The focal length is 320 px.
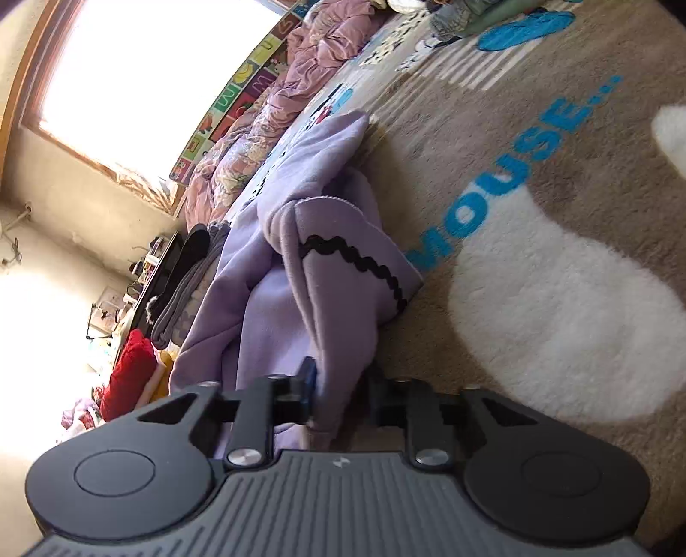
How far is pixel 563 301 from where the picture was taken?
101 mm

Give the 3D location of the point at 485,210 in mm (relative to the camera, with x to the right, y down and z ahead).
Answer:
(78, -42, 155)

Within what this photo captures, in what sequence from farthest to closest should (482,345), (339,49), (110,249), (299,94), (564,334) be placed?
(110,249), (299,94), (339,49), (482,345), (564,334)

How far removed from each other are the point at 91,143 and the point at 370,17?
6.198ft

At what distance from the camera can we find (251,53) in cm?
133.4

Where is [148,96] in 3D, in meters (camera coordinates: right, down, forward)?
(-1.161, -1.176, 1.435)

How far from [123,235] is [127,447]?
96.81 inches

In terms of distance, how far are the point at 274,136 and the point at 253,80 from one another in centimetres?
51.2

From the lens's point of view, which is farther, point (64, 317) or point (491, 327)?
point (64, 317)

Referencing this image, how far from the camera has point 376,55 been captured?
26.08 inches

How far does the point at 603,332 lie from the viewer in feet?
0.271

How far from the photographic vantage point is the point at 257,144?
1.347 m

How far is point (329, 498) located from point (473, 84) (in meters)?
0.304

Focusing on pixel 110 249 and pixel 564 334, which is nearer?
pixel 564 334

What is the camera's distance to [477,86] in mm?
214

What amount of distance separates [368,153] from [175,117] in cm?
184.3

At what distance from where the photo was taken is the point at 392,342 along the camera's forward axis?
170mm

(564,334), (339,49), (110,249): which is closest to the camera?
(564,334)

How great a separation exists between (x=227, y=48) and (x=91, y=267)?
1.876 meters

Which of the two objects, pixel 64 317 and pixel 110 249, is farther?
pixel 110 249

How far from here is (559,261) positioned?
109 mm

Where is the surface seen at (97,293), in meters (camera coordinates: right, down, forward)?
(-1.792, 0.036, 1.876)

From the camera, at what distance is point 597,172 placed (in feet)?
0.337
